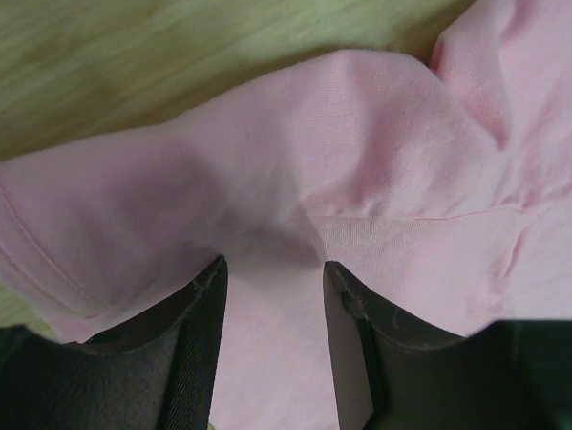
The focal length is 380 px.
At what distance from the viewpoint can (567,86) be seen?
0.166 metres

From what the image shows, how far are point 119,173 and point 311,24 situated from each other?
77mm

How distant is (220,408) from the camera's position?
193 mm

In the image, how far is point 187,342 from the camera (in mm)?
85

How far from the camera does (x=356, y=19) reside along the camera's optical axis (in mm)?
123

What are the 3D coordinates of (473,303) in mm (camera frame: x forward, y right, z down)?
(223, 112, 53)

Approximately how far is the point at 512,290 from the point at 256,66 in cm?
20.9

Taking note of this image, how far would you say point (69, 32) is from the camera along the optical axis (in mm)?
101

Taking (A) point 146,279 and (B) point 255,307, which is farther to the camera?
(B) point 255,307

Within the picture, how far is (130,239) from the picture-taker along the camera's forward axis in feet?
0.427

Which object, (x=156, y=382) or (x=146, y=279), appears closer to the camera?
(x=156, y=382)

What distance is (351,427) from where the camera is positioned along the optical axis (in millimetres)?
93

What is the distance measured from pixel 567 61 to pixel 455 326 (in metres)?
0.153

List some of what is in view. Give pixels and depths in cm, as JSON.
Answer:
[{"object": "pink cloth", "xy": [361, 139], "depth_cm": 14.3}]

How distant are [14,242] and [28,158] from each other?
1.06 inches

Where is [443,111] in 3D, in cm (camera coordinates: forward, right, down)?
(14.2, 6.0, -3.9)

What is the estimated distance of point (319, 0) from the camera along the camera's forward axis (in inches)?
4.59

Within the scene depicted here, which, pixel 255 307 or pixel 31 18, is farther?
pixel 255 307
